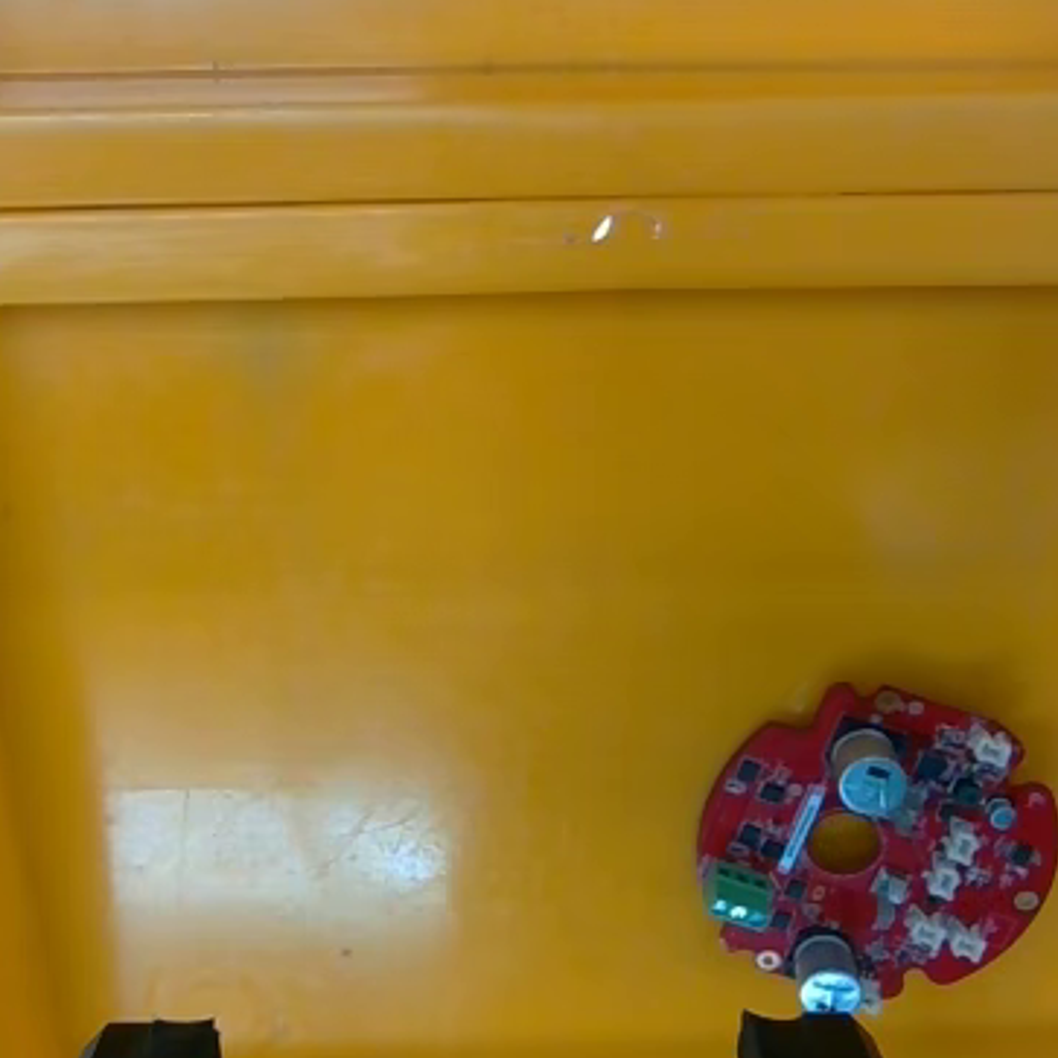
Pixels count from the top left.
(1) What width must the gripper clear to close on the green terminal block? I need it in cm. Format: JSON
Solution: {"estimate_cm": 1.9}
